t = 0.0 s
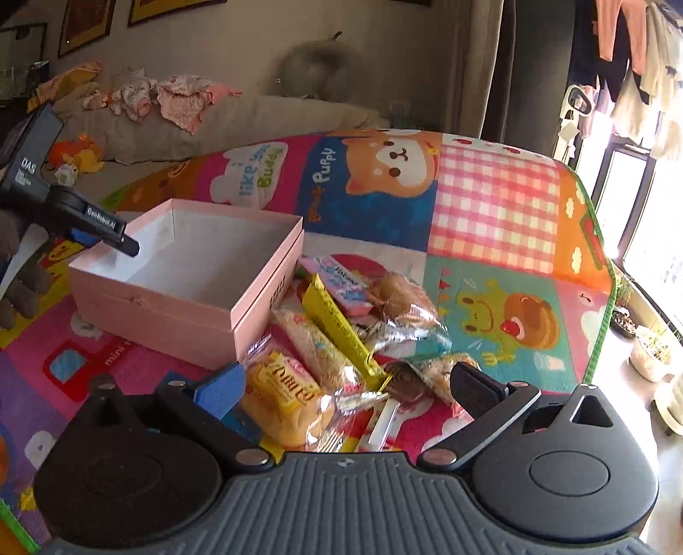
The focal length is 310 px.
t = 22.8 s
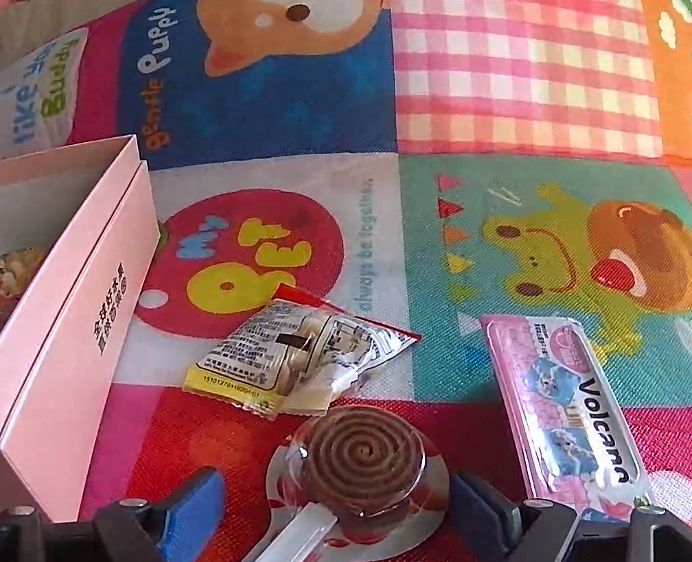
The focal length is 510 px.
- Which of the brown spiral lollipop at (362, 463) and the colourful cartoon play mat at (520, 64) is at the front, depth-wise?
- The brown spiral lollipop.
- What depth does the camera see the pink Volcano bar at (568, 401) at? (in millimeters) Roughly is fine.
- Roughly 159 mm.
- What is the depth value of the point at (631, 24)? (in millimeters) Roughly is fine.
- Roughly 309 mm.
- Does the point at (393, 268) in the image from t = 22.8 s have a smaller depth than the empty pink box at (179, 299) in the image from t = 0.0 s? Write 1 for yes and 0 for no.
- 0
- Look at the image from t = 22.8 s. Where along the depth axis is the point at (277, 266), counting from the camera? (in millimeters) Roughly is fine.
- Roughly 264 mm.
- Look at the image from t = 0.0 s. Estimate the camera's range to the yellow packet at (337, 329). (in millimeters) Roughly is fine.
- Roughly 266 mm.
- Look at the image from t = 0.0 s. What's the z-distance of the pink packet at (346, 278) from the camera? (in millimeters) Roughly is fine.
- Roughly 343 mm.
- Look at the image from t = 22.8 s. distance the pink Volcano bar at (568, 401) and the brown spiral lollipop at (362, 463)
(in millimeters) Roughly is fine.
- Roughly 73 mm.
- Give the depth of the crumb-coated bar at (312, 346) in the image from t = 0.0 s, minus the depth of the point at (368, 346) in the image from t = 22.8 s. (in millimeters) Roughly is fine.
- 62 mm.
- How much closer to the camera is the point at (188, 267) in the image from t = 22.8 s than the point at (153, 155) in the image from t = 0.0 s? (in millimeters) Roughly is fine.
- 853 mm.
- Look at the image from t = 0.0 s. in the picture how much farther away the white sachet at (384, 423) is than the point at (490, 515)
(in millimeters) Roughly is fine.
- Roughly 182 mm.
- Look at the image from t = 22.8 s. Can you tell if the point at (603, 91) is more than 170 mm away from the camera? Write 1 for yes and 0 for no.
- 1
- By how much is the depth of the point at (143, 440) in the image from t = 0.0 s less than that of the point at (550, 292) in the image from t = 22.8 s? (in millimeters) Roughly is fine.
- 189 mm.
